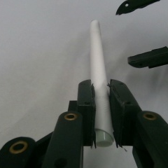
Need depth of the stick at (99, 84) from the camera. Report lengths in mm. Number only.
97
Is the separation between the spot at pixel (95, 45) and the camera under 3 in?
no
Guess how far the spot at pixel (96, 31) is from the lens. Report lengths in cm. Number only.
16.4
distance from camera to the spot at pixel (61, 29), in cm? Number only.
22.8
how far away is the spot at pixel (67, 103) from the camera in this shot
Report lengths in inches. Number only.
6.3
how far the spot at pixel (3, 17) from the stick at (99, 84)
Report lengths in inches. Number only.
8.3
